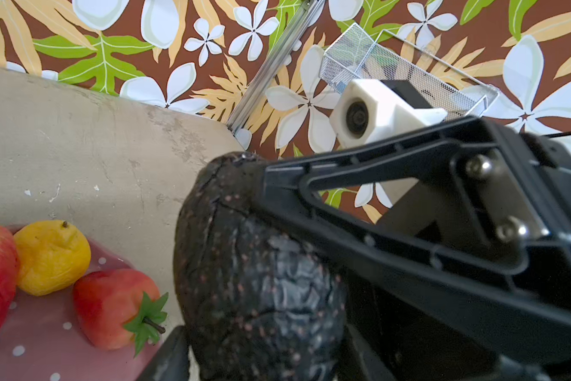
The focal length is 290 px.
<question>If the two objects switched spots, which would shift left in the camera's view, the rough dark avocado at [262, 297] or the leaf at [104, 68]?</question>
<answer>the rough dark avocado</answer>
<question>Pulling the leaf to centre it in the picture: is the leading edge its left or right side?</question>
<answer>right</answer>
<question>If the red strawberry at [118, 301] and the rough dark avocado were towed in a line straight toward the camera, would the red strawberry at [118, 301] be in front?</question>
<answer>no</answer>
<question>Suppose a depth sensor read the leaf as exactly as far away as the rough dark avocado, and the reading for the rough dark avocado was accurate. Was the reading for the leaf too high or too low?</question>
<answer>too low</answer>
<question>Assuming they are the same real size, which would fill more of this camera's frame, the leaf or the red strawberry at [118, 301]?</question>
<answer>the red strawberry</answer>
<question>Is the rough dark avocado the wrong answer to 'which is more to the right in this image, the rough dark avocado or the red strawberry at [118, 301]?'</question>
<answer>no</answer>
